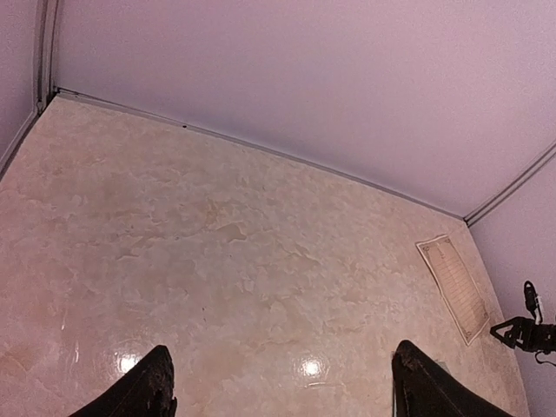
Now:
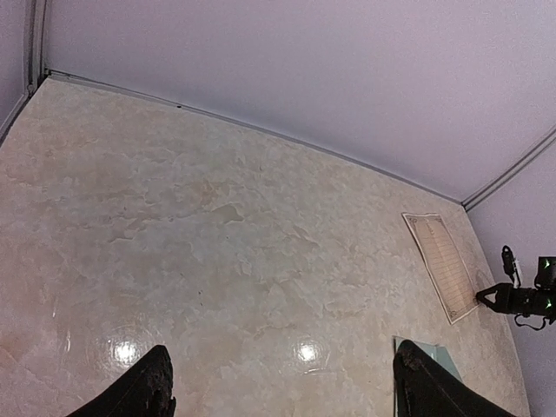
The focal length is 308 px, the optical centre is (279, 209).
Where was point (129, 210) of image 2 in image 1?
[136, 228]
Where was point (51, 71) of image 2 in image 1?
[60, 89]
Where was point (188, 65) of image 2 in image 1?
[194, 86]
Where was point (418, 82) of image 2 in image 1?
[418, 101]
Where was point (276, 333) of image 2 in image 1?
[277, 348]
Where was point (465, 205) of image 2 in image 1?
[467, 220]
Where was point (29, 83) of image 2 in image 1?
[39, 100]
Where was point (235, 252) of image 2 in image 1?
[238, 270]
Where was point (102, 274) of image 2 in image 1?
[109, 289]
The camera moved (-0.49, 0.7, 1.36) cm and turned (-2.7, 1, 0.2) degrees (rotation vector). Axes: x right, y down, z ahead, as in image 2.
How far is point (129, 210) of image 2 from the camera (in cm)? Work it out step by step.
In image 1: (136, 228)
Lens distortion: too large to triangulate
Depth by eye ≈ 33.5 cm
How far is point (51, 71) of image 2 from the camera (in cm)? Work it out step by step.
In image 1: (60, 89)
Lens distortion: too large to triangulate
Depth by eye ≈ 38.4 cm
